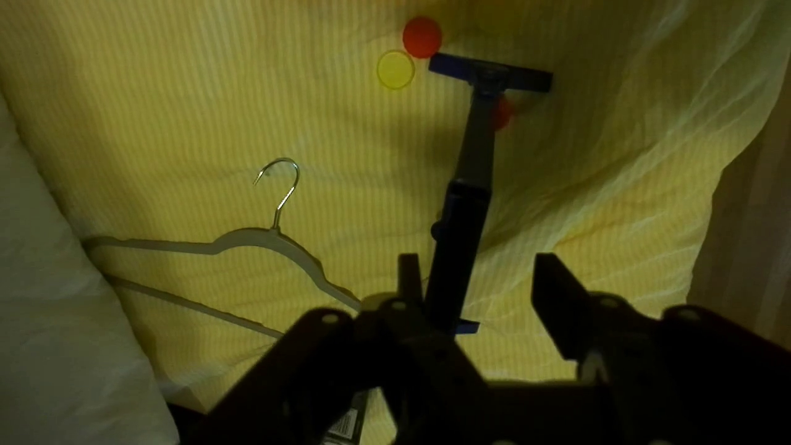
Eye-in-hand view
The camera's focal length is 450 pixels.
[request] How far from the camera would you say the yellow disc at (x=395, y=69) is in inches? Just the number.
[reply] 15.0
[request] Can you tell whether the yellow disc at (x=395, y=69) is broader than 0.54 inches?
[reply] Yes.
